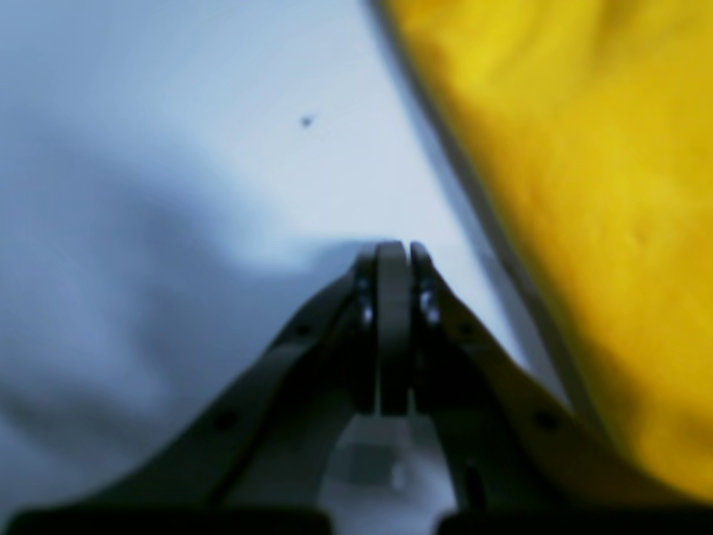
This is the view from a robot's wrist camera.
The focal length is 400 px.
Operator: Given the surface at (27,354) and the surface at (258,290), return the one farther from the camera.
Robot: The surface at (27,354).
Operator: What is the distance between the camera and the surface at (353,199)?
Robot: The depth is 0.122 meters.
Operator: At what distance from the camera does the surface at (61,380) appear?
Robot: It's roughly 0.151 meters from the lens.
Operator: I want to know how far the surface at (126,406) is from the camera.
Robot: It's about 0.145 meters away.
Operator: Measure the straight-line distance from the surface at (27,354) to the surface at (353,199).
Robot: roughly 0.132 meters
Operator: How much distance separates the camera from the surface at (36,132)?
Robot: I'd say 0.139 meters.
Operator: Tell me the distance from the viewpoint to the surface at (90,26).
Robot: 0.130 meters, roughly.
